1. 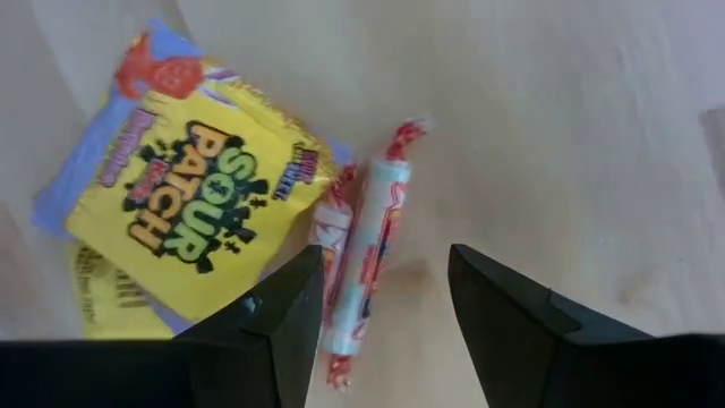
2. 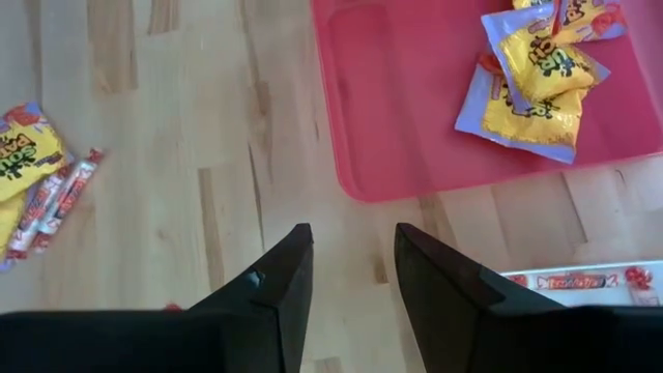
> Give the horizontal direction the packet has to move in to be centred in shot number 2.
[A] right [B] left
B
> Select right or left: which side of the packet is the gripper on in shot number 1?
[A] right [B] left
A
